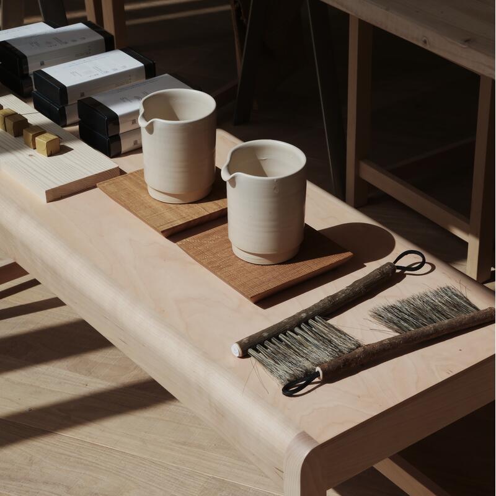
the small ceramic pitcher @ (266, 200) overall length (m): 0.13
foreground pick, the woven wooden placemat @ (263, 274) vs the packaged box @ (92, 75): woven wooden placemat
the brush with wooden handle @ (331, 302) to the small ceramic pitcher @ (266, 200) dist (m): 0.12
